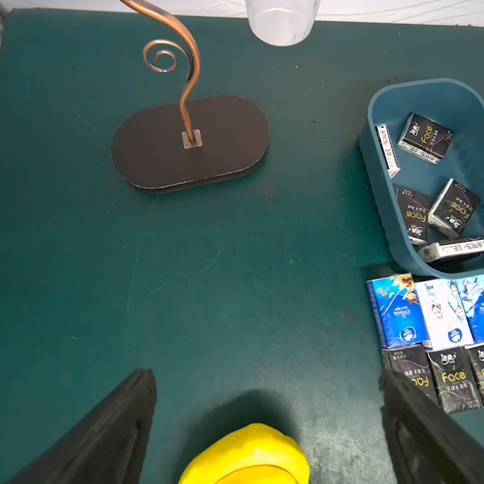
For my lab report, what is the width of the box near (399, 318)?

Approximately 55 millimetres.

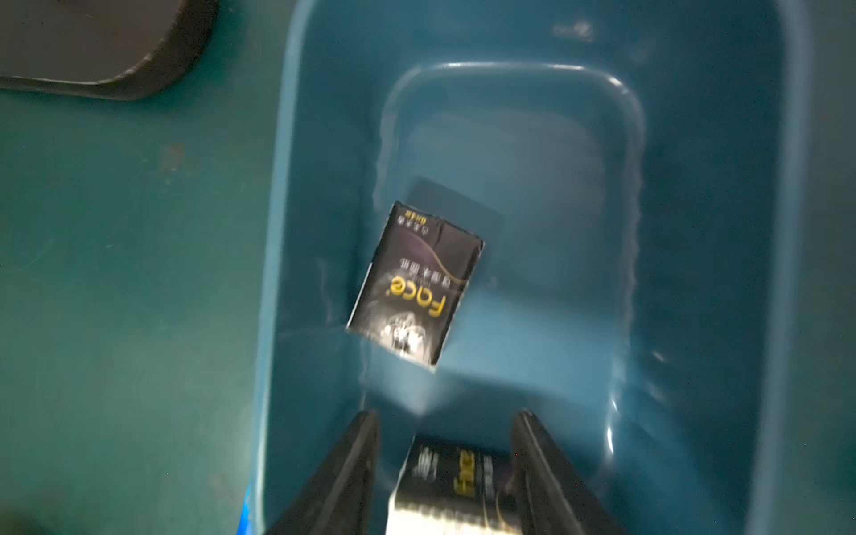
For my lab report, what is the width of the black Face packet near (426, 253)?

Approximately 46 millimetres.

